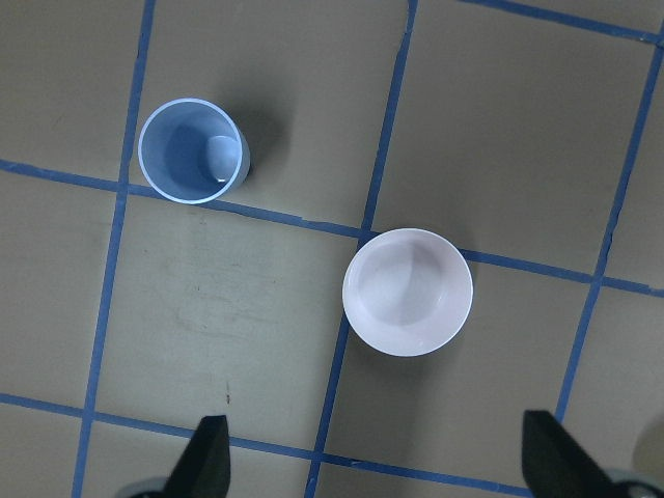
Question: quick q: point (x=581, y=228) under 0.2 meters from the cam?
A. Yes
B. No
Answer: B

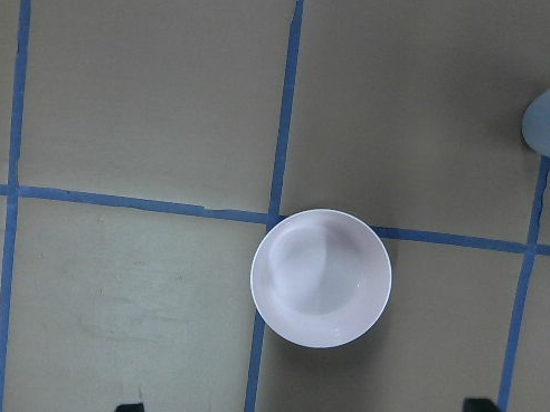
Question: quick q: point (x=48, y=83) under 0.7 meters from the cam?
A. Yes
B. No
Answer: A

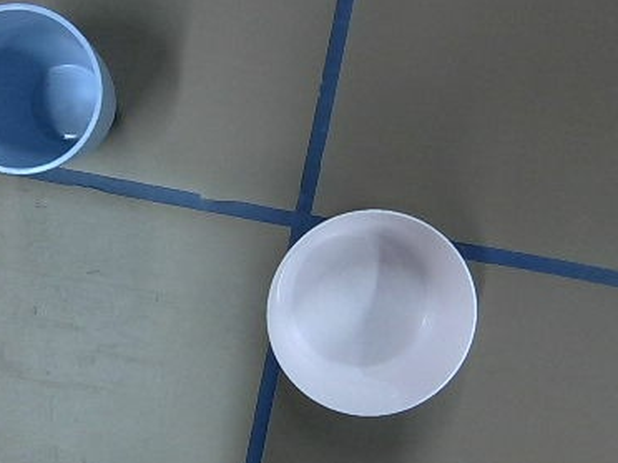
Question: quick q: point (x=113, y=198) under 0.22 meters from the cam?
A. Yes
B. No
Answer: B

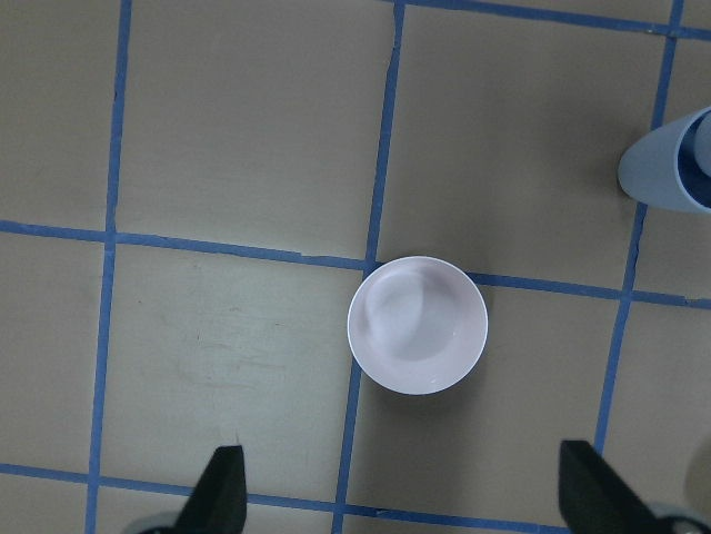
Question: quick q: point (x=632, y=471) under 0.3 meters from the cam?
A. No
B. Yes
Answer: A

